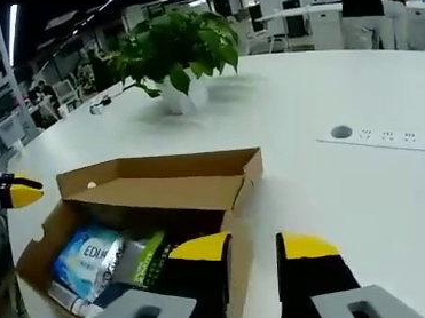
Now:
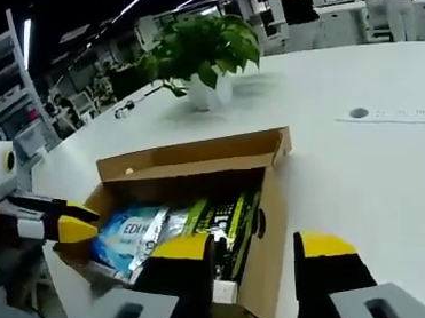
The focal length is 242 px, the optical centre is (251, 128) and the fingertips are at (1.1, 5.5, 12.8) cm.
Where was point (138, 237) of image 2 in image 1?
[96, 262]
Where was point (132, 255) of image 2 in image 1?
[91, 282]
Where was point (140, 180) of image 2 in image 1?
[100, 199]
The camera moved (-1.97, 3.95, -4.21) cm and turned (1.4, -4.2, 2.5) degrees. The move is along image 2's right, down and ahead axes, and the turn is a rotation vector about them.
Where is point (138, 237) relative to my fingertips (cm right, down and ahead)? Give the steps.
In image 1: (96, 262)
Lens distortion: too large to triangulate
Depth by eye ≈ 28.8 cm
Right of the camera ≈ -16.0 cm
Down from the camera ≈ 15.4 cm
Offset = (right, down, depth) - fingertips = (-16.0, 15.4, 28.8) - (1.1, 5.5, 12.8) = (-17.1, 9.9, 16.0) cm
Between the fingers? no
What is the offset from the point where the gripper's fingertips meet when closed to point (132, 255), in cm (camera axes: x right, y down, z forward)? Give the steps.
In image 1: (91, 282)
Lens distortion: too large to triangulate
Depth by eye ≈ 26.3 cm
Right of the camera ≈ -16.1 cm
Down from the camera ≈ 17.1 cm
Offset = (right, down, depth) - fingertips = (-16.1, 17.1, 26.3) - (1.1, 5.5, 12.8) = (-17.2, 11.6, 13.5) cm
Between the fingers? no
